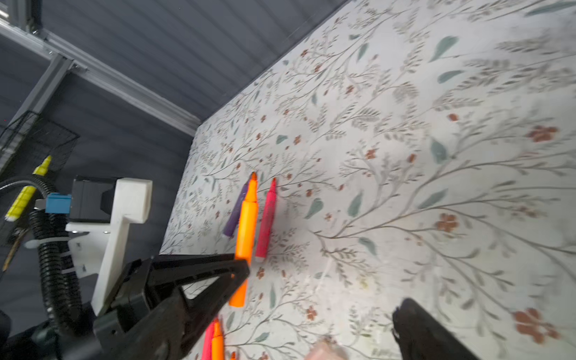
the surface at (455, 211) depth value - 20 cm
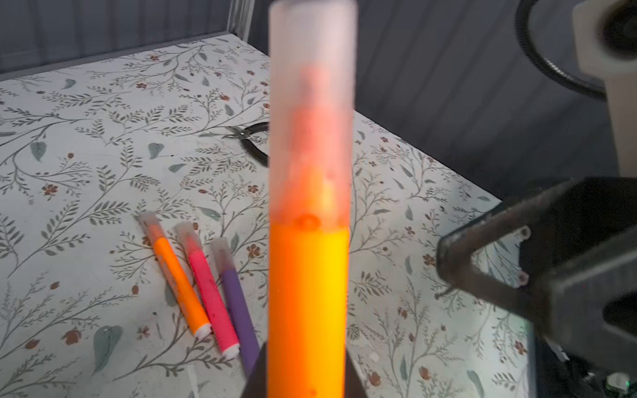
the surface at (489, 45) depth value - 55 cm
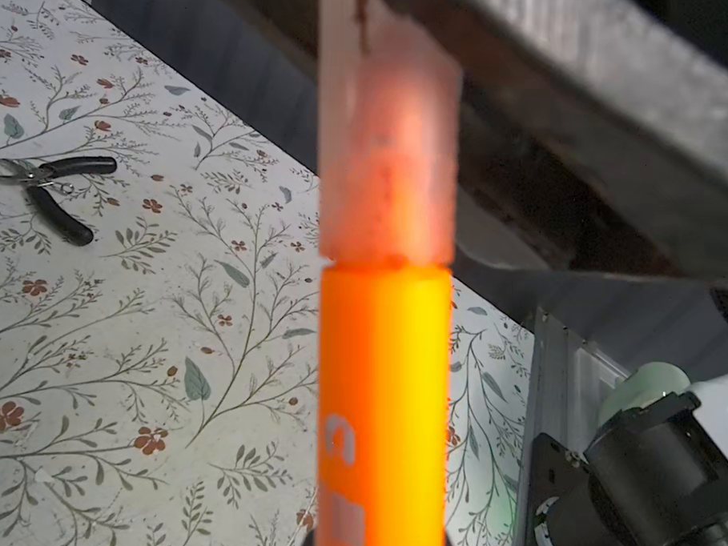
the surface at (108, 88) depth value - 55 cm
